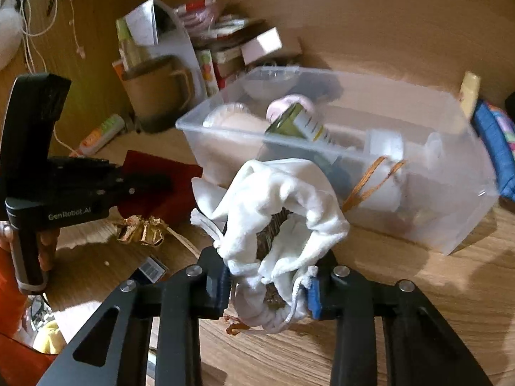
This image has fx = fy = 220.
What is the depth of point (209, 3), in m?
0.277
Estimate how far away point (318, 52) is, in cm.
31.6
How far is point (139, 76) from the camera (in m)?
0.261
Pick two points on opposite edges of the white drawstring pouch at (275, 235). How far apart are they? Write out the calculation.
Physical size ≈ 5.0 cm
Edges: (224, 261), (338, 204)
Size in pixels = √((338 - 224)² + (261 - 204)²) = 127 px
